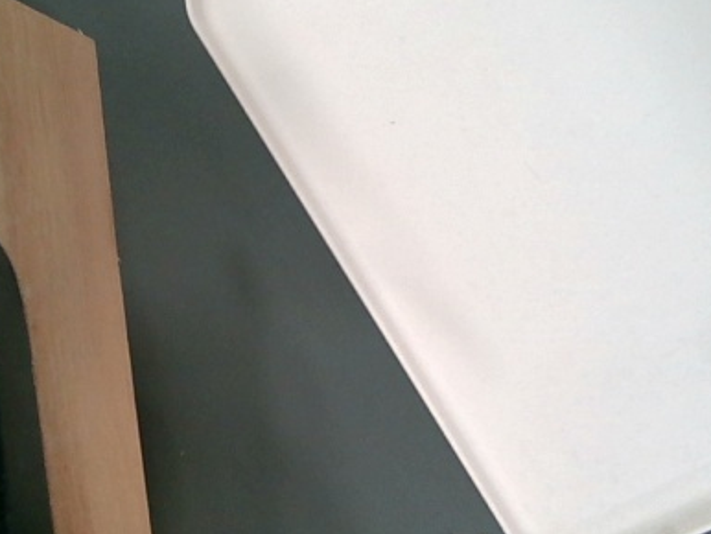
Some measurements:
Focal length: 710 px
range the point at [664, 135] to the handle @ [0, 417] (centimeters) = 32.0
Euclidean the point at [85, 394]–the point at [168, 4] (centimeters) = 26.2
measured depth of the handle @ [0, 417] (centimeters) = 11.4
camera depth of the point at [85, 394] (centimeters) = 20.8
